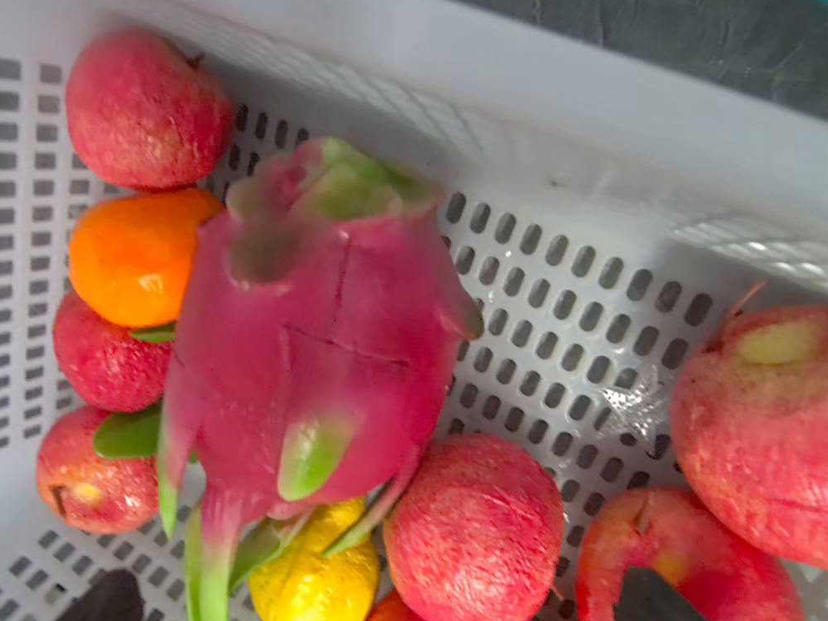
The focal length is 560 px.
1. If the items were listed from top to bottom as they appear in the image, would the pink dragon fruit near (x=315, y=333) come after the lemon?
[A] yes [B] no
B
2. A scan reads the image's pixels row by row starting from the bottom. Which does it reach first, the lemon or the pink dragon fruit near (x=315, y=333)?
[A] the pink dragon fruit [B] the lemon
B
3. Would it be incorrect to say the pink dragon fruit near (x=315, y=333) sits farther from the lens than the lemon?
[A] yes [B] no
A
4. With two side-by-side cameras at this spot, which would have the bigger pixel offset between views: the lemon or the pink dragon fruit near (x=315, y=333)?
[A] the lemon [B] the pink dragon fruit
B
